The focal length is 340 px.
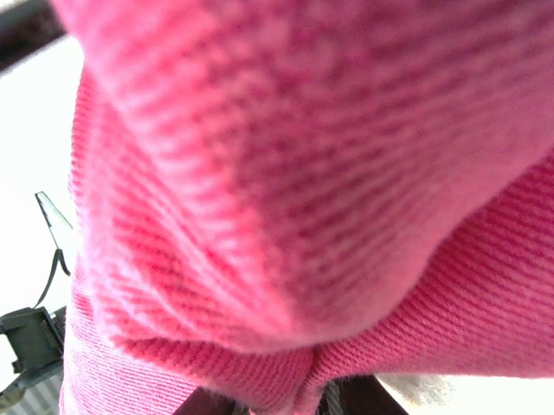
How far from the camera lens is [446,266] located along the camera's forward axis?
6.3 centimetres

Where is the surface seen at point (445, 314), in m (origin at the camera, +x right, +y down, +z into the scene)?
(0.031, 0.020, 0.063)

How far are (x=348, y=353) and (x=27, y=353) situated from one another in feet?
1.517

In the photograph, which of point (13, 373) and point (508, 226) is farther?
point (13, 373)

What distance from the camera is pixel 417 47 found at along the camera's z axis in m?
0.047

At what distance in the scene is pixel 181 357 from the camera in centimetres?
6.2

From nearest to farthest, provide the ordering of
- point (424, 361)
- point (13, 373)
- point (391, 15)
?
point (391, 15)
point (424, 361)
point (13, 373)

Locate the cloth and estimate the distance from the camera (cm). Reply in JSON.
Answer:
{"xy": [303, 173], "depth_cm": 5.1}

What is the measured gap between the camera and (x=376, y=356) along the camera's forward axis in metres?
0.066

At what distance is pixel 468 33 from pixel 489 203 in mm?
30

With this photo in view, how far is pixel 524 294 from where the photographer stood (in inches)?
2.37

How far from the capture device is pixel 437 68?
0.048 meters

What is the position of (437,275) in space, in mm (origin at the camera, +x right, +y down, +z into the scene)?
(29, 13, 63)

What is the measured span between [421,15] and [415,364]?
0.061 metres

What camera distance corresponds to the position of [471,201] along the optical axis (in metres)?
0.061

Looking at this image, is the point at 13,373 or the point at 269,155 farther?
the point at 13,373

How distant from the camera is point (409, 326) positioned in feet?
0.213
